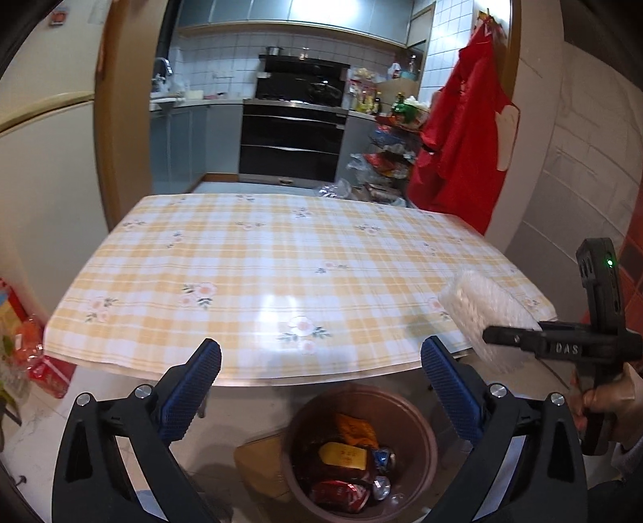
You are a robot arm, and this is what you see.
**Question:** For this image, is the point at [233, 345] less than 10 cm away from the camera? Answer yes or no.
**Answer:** No.

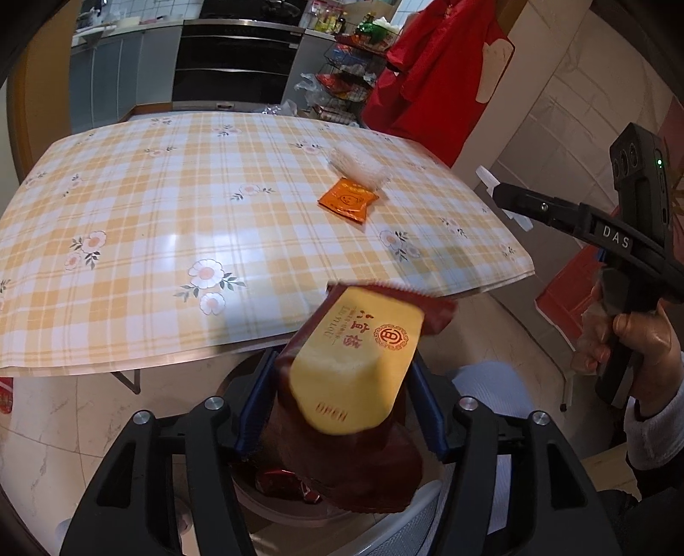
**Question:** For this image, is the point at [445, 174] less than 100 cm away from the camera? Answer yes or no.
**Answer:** Yes.

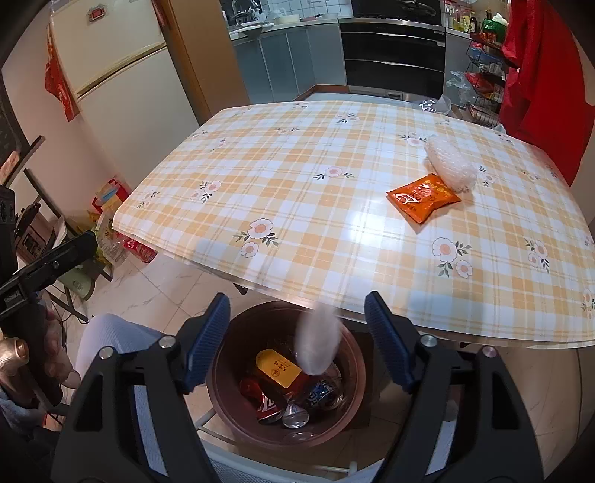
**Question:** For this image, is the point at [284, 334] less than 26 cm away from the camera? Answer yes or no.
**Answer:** No.

